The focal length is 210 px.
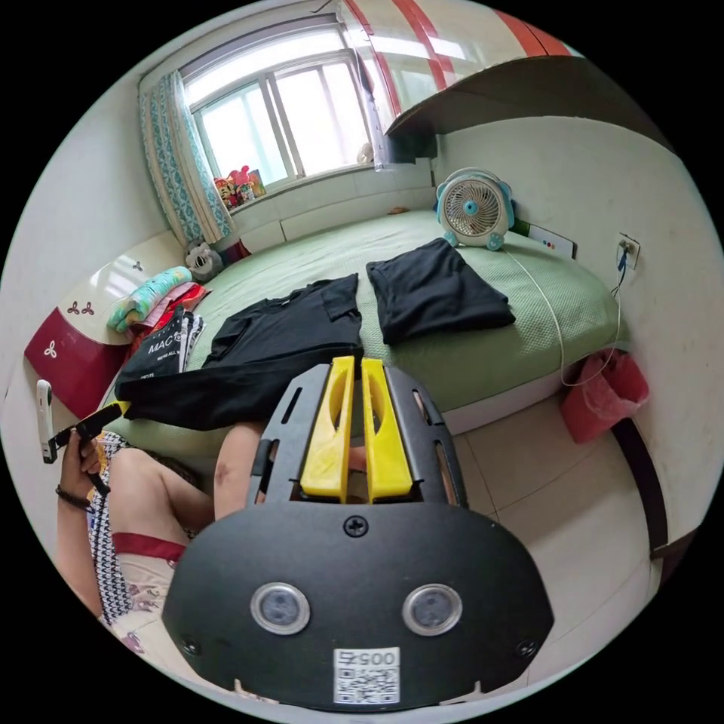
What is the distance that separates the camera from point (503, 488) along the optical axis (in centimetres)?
64.9

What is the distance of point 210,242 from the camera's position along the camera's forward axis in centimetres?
149.8

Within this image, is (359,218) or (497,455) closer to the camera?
(497,455)

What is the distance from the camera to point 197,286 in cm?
121.6

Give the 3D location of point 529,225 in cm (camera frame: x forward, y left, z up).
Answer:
(83.6, -97.3, 82.3)

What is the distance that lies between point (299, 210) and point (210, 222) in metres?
0.851

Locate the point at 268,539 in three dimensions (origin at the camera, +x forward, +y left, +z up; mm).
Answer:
(41, 25, -46)

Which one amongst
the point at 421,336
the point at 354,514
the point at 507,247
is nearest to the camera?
the point at 354,514

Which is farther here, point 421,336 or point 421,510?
point 421,336

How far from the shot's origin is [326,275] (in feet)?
2.723

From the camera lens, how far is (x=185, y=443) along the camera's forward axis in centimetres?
49.9

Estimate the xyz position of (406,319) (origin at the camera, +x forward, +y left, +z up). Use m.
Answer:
(0.435, -0.092, 0.101)

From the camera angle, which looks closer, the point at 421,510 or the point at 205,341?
the point at 421,510

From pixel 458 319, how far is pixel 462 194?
681mm

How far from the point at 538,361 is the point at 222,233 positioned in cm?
240.6

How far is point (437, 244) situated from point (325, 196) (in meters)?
1.597

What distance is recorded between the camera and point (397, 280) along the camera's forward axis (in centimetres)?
55.7

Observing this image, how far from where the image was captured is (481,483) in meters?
0.692

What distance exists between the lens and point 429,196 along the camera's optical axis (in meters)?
1.657

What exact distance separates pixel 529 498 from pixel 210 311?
1.769m

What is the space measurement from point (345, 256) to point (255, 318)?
53.9cm

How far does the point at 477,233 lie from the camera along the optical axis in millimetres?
703

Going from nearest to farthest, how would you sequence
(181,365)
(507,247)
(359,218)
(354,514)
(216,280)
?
(354,514)
(181,365)
(507,247)
(216,280)
(359,218)
